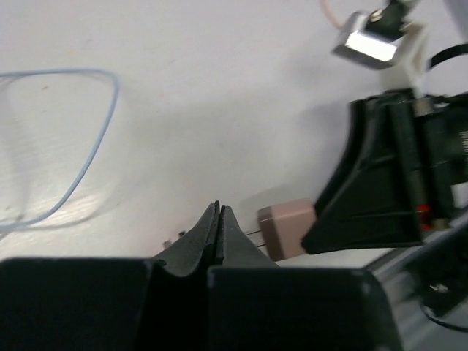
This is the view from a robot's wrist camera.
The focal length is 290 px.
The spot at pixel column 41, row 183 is zero inches above the table.
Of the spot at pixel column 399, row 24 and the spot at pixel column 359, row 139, the spot at pixel column 359, row 139 is lower.
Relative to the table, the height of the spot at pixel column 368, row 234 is four inches.
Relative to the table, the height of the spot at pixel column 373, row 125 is six inches.
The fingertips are five inches off the table.
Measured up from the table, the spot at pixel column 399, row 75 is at six inches.
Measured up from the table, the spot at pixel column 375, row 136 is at five inches.
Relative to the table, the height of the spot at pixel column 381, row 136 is six inches.
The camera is eleven inches above the table.
